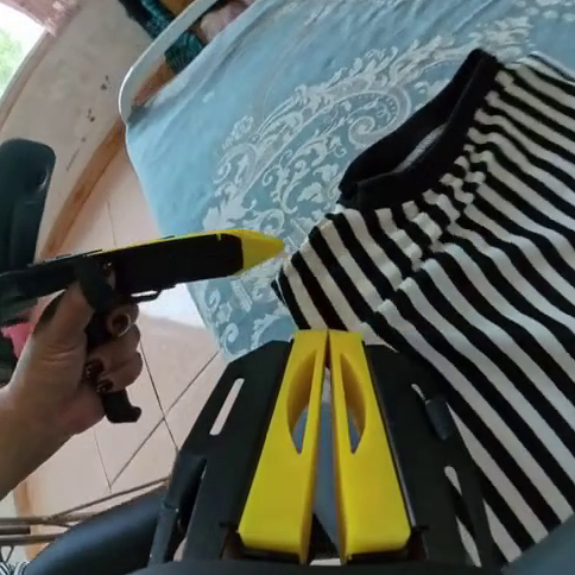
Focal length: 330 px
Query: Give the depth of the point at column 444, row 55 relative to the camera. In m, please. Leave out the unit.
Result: 0.317
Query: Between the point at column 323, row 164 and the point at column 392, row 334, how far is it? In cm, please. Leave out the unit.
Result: 21.6
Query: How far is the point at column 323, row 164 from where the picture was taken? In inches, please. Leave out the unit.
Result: 14.1
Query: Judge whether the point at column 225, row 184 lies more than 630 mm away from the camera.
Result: no
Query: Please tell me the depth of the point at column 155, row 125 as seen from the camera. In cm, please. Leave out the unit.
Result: 68.3
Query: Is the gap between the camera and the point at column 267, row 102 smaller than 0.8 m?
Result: yes
